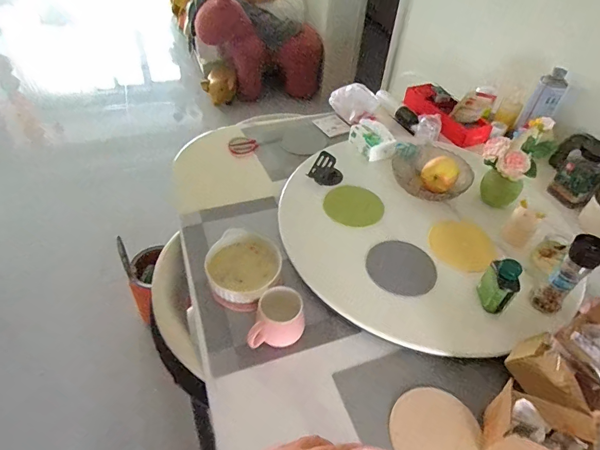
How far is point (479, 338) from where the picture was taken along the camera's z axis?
0.780 meters

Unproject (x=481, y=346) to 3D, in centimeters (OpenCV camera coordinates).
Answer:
(35.9, 24.1, 76.8)

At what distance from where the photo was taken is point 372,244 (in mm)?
915

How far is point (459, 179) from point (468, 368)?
49.1cm

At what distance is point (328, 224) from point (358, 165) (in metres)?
0.259

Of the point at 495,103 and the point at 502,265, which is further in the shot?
the point at 495,103

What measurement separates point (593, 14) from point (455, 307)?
40.17 inches

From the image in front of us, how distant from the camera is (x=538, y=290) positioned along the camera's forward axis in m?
0.804

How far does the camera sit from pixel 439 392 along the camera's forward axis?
0.681m

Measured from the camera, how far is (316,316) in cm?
80.7

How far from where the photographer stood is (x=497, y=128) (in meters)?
1.338

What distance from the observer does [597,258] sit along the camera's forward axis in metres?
0.705

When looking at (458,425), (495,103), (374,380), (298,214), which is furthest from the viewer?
(495,103)

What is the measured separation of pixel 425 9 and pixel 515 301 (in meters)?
1.422

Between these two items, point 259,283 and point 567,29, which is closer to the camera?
point 259,283

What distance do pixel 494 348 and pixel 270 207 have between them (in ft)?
2.010

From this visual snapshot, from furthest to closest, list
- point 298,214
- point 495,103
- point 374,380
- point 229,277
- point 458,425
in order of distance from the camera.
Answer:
point 495,103, point 298,214, point 229,277, point 374,380, point 458,425

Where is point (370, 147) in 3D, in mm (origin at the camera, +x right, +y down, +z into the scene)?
(208, -228, 1141)

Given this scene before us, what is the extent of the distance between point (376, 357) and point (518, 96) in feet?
3.519

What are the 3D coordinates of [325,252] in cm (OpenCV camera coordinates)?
(5.8, 6.3, 89.7)

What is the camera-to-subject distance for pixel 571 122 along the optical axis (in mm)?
1199

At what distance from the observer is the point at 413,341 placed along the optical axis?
0.776 meters

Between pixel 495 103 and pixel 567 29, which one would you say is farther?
pixel 495 103
